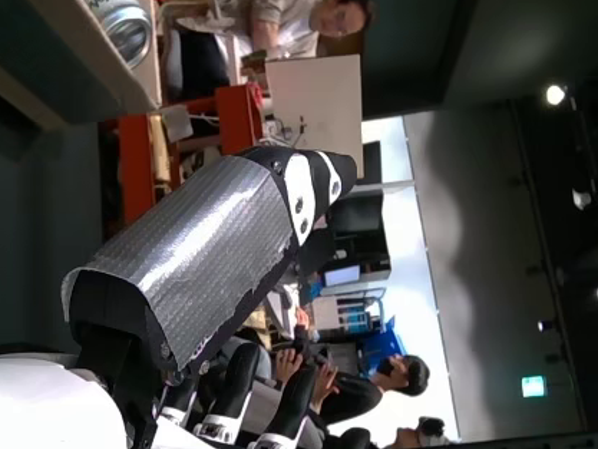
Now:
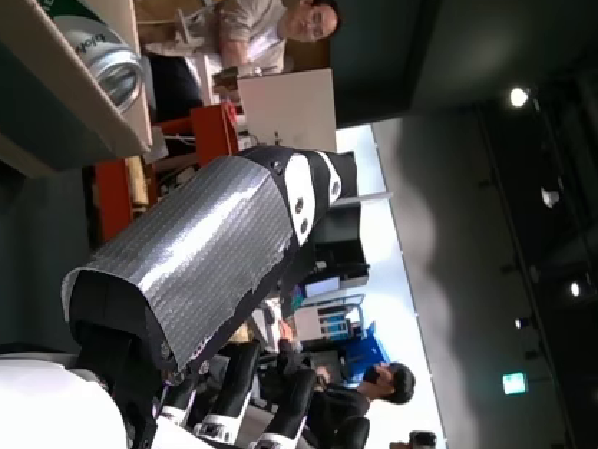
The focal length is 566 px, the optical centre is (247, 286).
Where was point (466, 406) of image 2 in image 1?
[482, 406]
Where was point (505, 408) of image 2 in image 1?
[522, 410]
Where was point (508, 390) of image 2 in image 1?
[526, 393]
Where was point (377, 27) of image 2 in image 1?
[413, 19]
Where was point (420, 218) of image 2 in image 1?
[447, 214]
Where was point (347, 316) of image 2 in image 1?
[367, 309]
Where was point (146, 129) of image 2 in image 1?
[156, 88]
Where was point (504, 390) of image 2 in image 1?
[522, 393]
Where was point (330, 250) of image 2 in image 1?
[351, 239]
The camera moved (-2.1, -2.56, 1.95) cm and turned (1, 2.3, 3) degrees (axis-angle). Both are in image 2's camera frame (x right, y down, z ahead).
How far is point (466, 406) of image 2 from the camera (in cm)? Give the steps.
Same point in image 1: (482, 406)
Lens distortion: small
Without the rotation = (482, 406) rotated by (-1, -2.3, -3) degrees = (463, 403)
Disparity in x = 463 - 466 = -3 px, too small to triangulate
Depth ≈ 540.4 cm
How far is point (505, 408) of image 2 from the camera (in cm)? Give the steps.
Same point in image 1: (522, 410)
Lens distortion: small
Without the rotation = (522, 410) rotated by (-1, -2.3, -3) degrees = (502, 404)
Disparity in y = 404 - 408 = -4 px, too small to triangulate
Depth ≈ 537.2 cm
